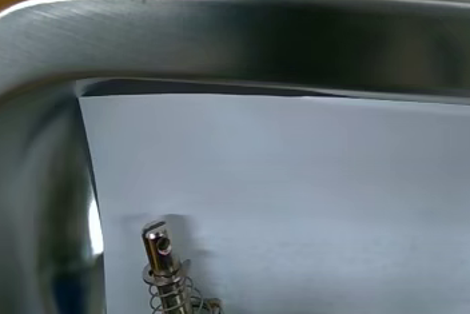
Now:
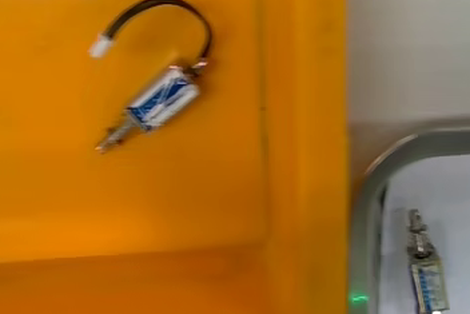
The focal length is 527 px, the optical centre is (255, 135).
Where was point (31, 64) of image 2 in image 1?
out of view
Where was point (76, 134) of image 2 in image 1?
out of view
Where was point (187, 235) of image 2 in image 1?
out of view
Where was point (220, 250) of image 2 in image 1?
out of view
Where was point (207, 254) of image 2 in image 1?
out of view
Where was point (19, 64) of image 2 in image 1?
out of view
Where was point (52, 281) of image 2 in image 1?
out of view
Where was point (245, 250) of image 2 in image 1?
out of view
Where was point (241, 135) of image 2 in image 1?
out of view
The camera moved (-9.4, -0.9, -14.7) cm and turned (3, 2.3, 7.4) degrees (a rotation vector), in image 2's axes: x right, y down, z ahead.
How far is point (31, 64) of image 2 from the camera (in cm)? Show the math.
Match in image 1: out of view, so can't triangulate
Depth: about 21.8 cm
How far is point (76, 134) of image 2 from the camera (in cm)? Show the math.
Match in image 1: out of view, so can't triangulate
Depth: about 22.9 cm
